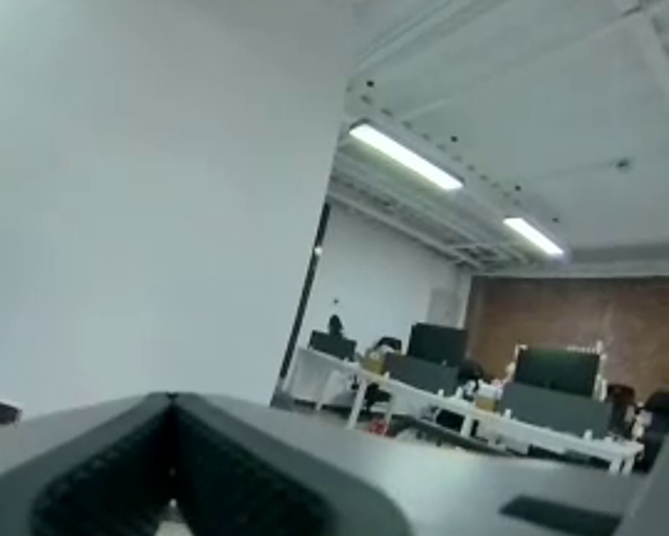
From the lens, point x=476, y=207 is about 15.1ft away.
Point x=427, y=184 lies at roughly 14.2ft from the camera.
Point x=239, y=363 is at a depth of 5.2ft.
